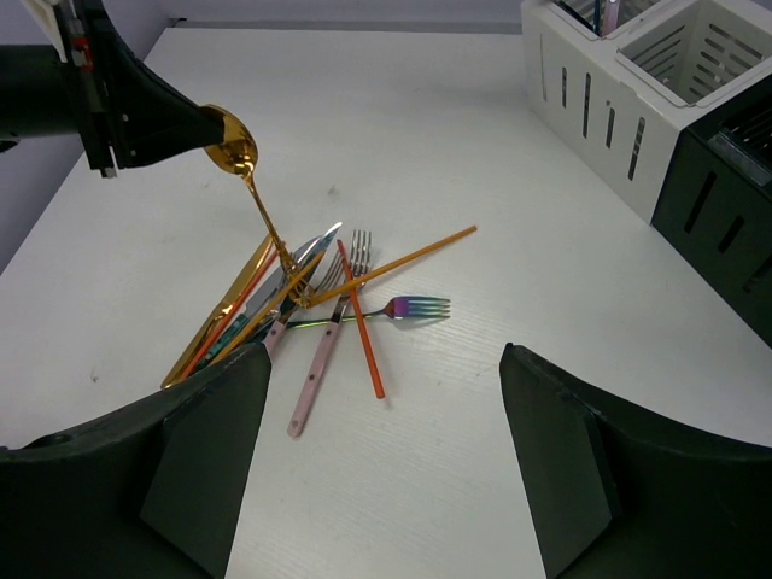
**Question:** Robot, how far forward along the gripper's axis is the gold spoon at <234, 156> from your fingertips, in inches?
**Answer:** 10.2 in

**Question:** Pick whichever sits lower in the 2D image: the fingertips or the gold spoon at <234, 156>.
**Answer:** the fingertips

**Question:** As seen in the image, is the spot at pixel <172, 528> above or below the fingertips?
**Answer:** below

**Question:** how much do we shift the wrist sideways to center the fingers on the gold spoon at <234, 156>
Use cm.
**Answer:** 12.5 cm to the left

